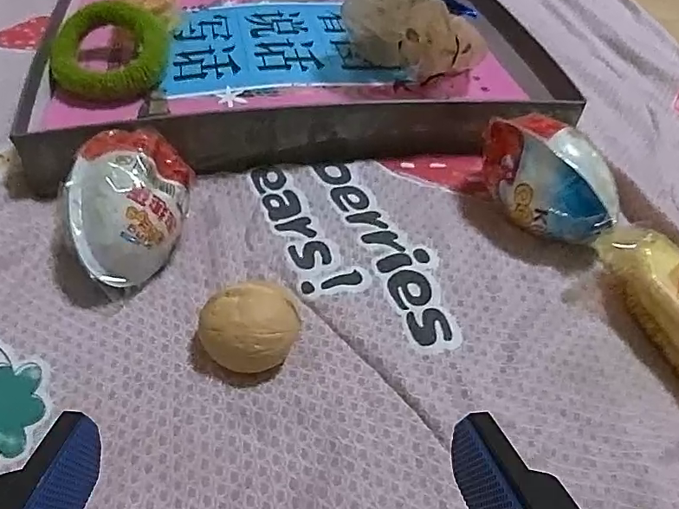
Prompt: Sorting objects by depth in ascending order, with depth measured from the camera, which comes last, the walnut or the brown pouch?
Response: the brown pouch

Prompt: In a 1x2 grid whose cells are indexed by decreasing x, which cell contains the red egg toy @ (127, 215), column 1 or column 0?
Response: column 1

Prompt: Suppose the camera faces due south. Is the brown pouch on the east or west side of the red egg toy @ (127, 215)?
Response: west

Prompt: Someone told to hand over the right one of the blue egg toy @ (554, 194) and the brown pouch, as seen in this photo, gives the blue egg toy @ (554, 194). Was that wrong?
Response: no

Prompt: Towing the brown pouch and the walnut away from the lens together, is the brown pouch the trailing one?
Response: no

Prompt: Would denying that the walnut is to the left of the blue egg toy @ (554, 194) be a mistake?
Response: yes

